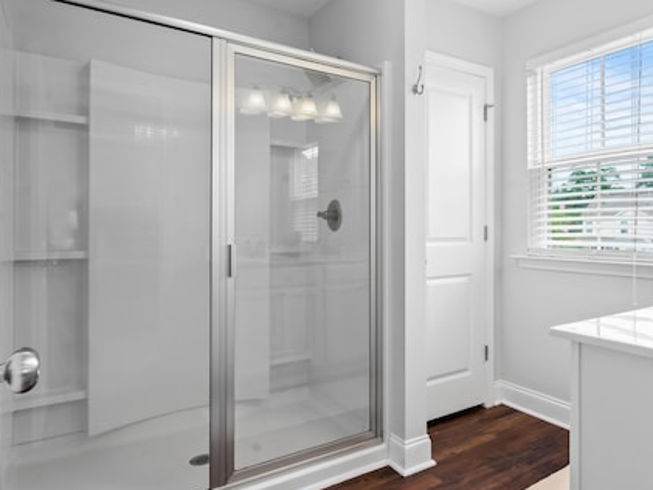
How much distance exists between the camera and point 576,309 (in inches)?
100

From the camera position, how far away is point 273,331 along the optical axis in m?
2.30

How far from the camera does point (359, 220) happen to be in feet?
7.82

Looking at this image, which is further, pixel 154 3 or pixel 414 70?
pixel 154 3

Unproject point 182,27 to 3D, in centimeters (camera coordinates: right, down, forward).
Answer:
(-57, -88, 197)

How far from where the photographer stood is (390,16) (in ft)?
7.75

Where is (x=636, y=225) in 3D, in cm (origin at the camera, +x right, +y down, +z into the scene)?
(164, -10, 226)

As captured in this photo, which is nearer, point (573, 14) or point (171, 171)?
point (171, 171)

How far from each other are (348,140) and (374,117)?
0.19 meters

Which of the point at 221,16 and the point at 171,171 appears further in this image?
the point at 221,16

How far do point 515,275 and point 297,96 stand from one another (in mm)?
1792

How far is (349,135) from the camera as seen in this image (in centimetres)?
237

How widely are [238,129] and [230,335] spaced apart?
0.89 metres

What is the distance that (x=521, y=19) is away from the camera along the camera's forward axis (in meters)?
2.89

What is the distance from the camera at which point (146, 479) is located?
6.68ft

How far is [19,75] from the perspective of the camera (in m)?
1.82

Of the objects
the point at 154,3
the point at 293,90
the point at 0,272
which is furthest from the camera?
the point at 154,3

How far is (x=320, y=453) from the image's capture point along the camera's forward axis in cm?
221

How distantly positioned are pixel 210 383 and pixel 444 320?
4.85 feet

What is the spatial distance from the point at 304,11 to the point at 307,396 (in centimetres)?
239

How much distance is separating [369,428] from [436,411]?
2.15 feet

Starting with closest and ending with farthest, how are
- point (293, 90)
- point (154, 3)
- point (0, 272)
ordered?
1. point (0, 272)
2. point (293, 90)
3. point (154, 3)

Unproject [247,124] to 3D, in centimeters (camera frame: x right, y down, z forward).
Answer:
(-33, -53, 212)
